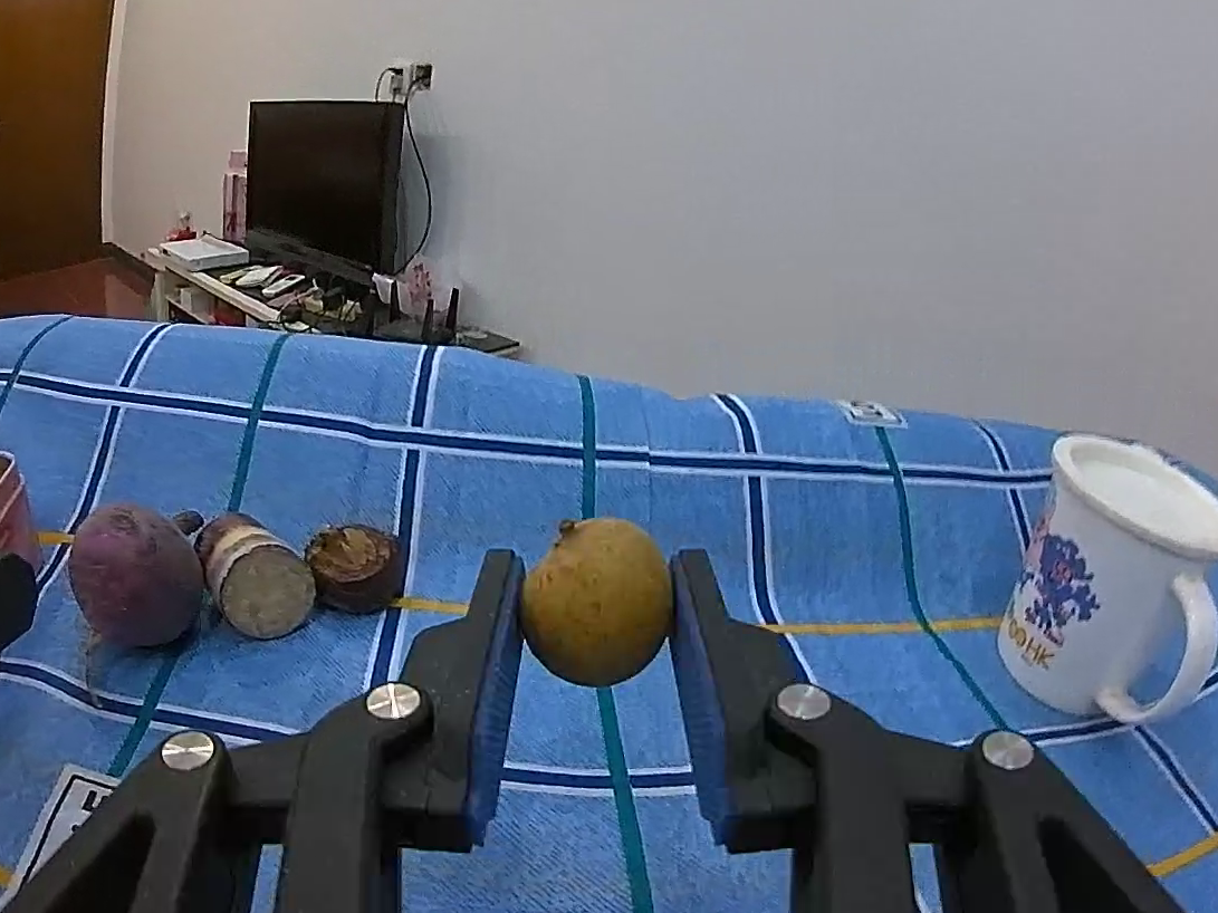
If two balls were rolled at equal speed straight from the camera, one to the yellow-brown round fruit near (596, 609) and one to the white mug near (1124, 539), which object would be hit later, the white mug near (1124, 539) or the yellow-brown round fruit near (596, 609)? the white mug
Suppose the white mug near (1124, 539) is centered in the frame; which way should the camera turn to center the yellow-brown round fruit near (596, 609) instead, right or left? left
If I drag the white mug near (1124, 539) straight away from the yellow-brown round fruit near (596, 609), which way does it move in the image, left or right? right
Suppose scene points in front of the lens get negative z values. Which object's z is the maximum of the two, the yellow-brown round fruit near (596, 609) or the white mug near (1124, 539)? the yellow-brown round fruit
